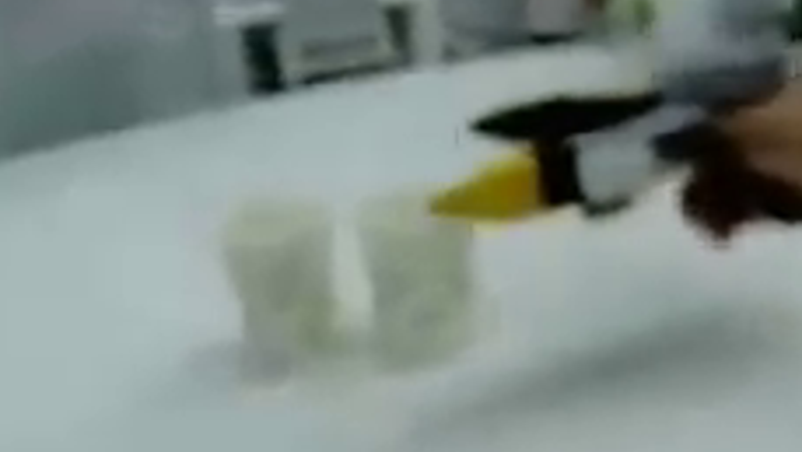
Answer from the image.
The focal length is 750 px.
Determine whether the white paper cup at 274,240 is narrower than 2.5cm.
No.
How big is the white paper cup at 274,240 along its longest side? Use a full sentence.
Lengthwise, the white paper cup at 274,240 comes in at around 9.7cm.
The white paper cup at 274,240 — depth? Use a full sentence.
The white paper cup at 274,240 is at a depth of 38.8cm.
